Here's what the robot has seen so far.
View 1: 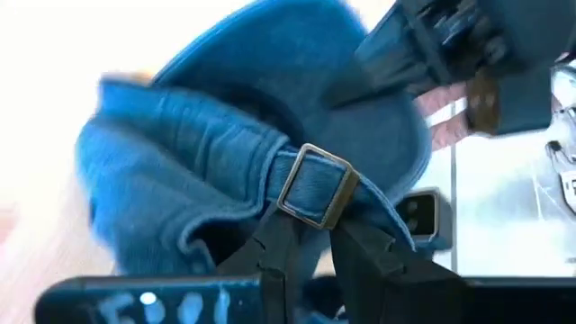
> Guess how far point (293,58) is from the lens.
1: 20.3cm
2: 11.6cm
1
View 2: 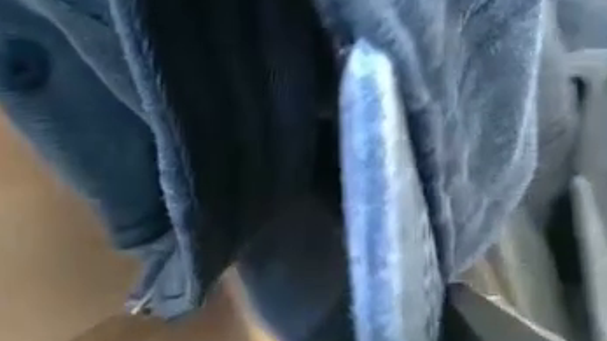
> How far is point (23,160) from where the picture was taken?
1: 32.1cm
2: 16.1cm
2
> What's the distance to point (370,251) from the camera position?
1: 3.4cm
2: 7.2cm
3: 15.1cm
2
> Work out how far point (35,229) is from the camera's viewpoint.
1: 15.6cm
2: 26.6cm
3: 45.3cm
1
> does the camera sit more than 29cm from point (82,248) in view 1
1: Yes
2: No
2
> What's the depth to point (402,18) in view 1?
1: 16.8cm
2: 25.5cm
1
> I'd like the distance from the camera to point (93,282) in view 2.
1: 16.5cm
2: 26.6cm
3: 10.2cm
1
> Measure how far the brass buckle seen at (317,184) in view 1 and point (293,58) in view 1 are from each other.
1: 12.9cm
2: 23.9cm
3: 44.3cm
1
